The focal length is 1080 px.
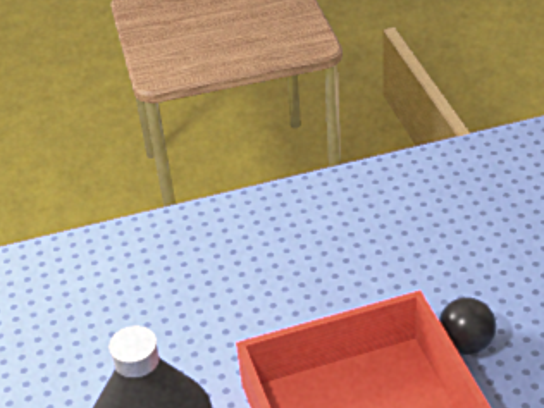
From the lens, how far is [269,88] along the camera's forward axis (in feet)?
9.707

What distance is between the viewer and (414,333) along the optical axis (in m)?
1.085

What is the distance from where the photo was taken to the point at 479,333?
1.038 meters

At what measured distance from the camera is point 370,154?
2.715 meters

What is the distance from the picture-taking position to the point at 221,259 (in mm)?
1203

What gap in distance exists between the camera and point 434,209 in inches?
48.83
